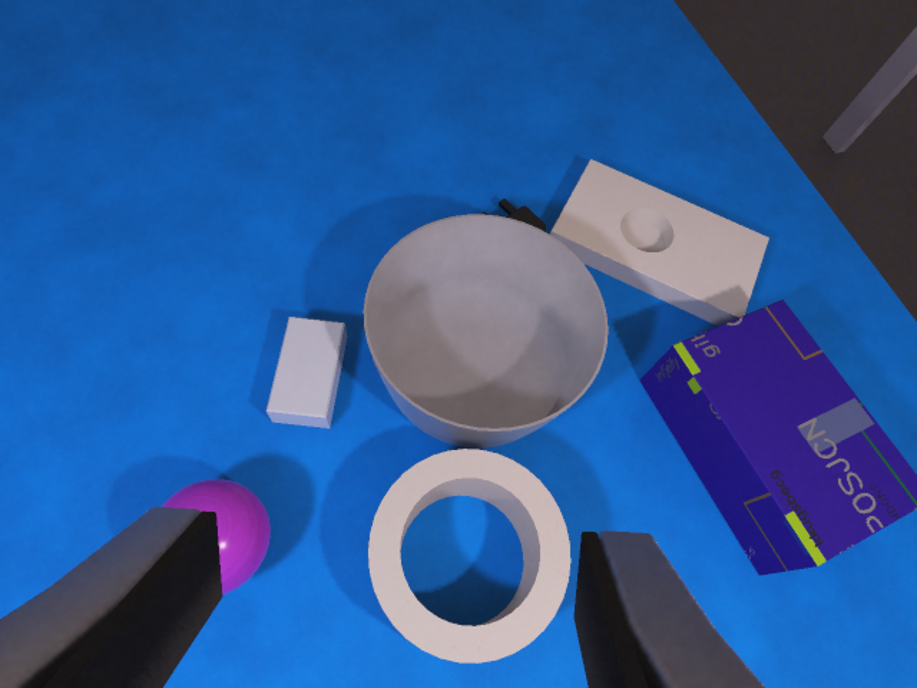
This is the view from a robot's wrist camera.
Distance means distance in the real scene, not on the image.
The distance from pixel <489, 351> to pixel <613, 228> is 5.7 in.
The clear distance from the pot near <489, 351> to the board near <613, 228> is 1.9 in.
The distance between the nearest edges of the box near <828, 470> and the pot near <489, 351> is 1.8 in.
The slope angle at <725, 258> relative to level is 0°.
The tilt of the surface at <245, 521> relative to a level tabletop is 49°.
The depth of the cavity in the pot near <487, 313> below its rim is 2.4 in.
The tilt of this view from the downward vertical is 27°.
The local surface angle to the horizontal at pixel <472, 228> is 84°.
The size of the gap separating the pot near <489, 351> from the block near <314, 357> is 0.9 in.
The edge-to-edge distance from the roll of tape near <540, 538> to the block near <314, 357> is 2.5 in.
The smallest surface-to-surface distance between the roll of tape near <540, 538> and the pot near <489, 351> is 0.3 in.
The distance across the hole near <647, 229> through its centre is 1.7 in.
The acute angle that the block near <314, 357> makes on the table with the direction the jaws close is 88°.
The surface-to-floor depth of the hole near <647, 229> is 0.6 in.
